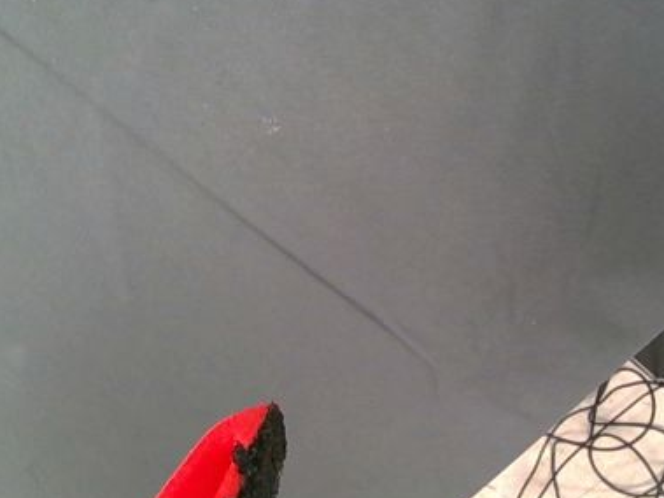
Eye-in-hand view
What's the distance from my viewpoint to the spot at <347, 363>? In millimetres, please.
I'd say 320 mm.

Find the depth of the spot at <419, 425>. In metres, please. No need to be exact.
That's 0.32 m.

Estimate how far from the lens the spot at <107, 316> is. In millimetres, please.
Looks like 334 mm.

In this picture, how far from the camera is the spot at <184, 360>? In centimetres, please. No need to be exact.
Its depth is about 33 cm.

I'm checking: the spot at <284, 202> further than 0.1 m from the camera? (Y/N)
Y

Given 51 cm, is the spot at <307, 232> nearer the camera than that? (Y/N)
Y

